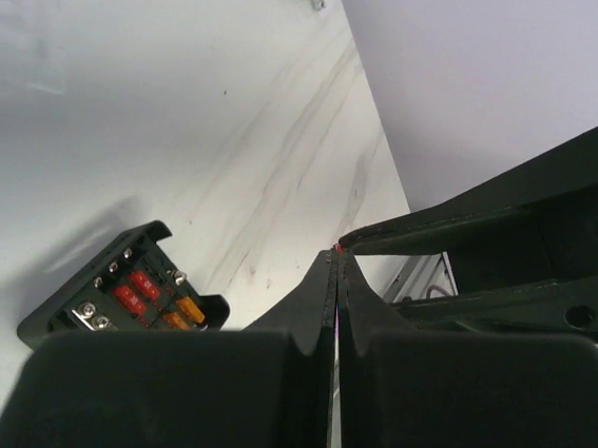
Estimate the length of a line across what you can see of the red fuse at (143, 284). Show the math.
Actual span ≈ 2.0 cm
Edges: (133, 272), (155, 298)
Span in the image = √((155 − 133)² + (298 − 272)²) = 34 px
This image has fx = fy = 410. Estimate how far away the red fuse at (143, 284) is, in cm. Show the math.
Depth = focal length × actual span / span in the image = 410 × 2.0 / 34 = 24.1 cm
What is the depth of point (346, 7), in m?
0.680
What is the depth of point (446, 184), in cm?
71.5
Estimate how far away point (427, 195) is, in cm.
73.5
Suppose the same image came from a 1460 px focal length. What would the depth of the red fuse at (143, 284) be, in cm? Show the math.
Depth = focal length × actual span / span in the image = 1460 × 2.0 / 34 = 85.9 cm
